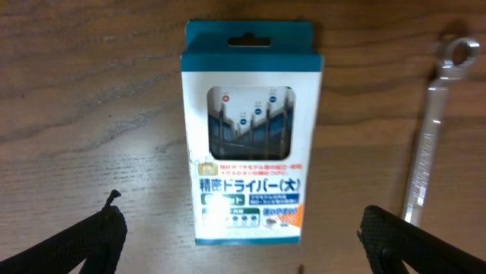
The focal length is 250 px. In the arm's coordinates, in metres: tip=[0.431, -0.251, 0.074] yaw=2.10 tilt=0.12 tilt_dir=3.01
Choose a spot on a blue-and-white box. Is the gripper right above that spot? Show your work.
Blue-and-white box: at (250, 130)
Where the gripper would land: (234, 161)
Error right in the picture ≈ 0.011 m
Error up in the picture ≈ 0.018 m
Picture right, in the arm's axes = (cos(yaw), sin(yaw)) = (cos(2.10), sin(2.10)) = (-0.505, 0.863)
Picture up, in the arm's axes = (-sin(yaw), cos(yaw)) = (-0.863, -0.505)
Move = error right * picture right + error up * picture up = 0.011 * (-0.505, 0.863) + 0.018 * (-0.863, -0.505) = (-0.021, 0.000) m
Target = tip + move = (0.431, -0.251) + (-0.021, 0.000) = (0.410, -0.251) m
Distance to move = sqrt((-0.021)^2 + 0.000^2) = 0.021 m
Lined up (within 0.02 m)? 0.021 >= 0.02, so no
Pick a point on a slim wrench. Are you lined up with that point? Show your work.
Slim wrench: at (433, 130)
Where the gripper would land: (234, 161)
Error right in the picture ≈ 0.141 m
Error up in the picture ≈ 0.011 m
Picture right, in the arm's axes = (cos(yaw), sin(yaw)) = (cos(2.10), sin(2.10)) = (-0.505, 0.863)
Picture up, in the arm's axes = (-sin(yaw), cos(yaw)) = (-0.863, -0.505)
Move = error right * picture right + error up * picture up = 0.141 * (-0.505, 0.863) + 0.011 * (-0.863, -0.505) = (-0.081, 0.116) m
Target = tip + move = (0.431, -0.251) + (-0.081, 0.116) = (0.350, -0.135) m
Distance to move = sqrt((-0.081)^2 + 0.116^2) = 0.141 m
Lined up (within 0.02 m)? 0.141 >= 0.02, so no
